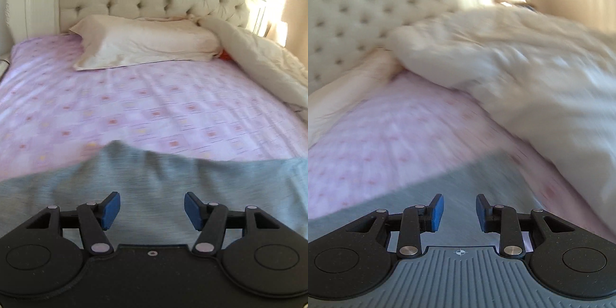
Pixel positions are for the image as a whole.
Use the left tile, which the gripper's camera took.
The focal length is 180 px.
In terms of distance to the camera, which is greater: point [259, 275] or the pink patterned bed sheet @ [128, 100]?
pink patterned bed sheet @ [128, 100]

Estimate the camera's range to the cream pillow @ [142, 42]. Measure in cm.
51.0

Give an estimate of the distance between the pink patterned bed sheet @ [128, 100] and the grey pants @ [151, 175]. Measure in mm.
189

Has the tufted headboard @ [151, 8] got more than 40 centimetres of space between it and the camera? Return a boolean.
true

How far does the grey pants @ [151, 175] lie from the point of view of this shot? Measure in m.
0.234

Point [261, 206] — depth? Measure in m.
0.233

